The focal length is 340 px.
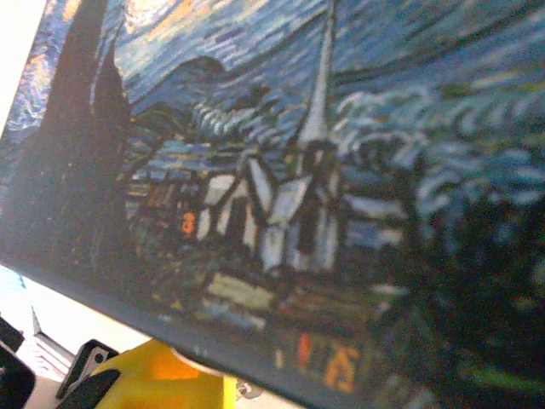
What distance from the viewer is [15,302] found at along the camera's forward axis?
0.597 metres

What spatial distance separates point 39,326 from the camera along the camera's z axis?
60.0 centimetres

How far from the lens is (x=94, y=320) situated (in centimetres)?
41.2

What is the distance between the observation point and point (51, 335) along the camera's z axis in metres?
0.550

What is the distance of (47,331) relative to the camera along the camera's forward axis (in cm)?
55.6

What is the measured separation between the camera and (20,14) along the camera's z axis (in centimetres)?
28.6

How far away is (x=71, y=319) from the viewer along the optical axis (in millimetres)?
465

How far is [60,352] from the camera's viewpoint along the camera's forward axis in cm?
55.2
